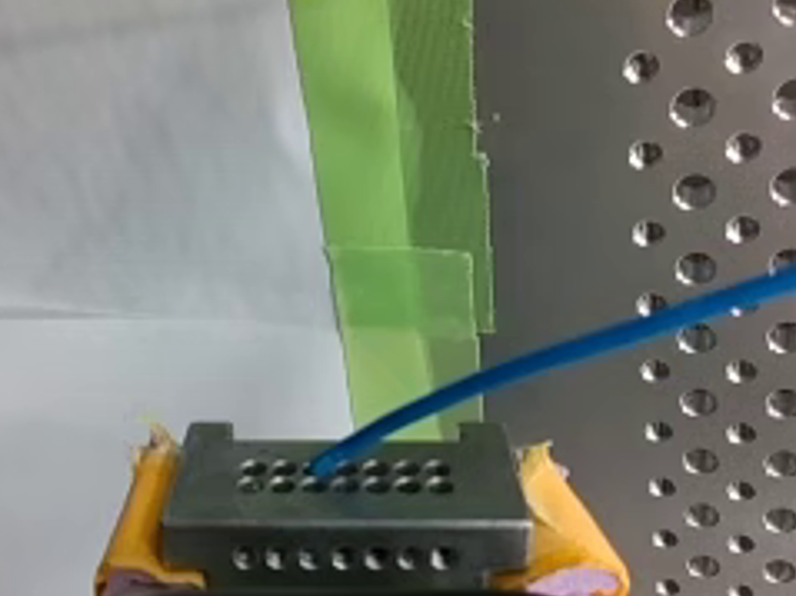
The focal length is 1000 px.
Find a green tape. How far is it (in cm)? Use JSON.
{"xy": [401, 168], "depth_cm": 24.5}
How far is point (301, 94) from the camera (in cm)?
24.4
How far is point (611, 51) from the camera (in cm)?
21.5
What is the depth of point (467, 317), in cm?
26.5
